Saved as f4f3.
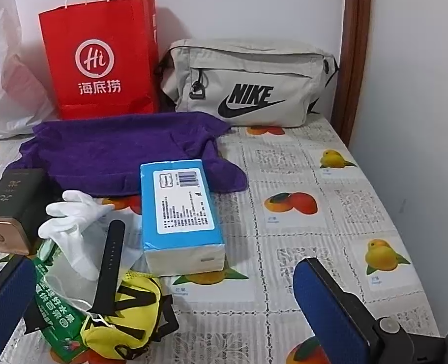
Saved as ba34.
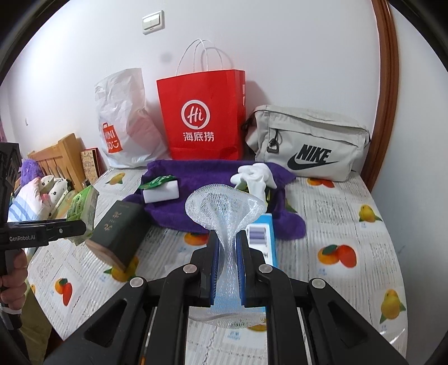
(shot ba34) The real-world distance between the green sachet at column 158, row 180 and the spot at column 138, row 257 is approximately 7.2 in.
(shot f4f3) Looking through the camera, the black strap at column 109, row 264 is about 12.5 in away.
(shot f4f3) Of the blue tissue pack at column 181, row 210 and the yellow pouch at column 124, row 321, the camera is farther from the blue tissue pack.
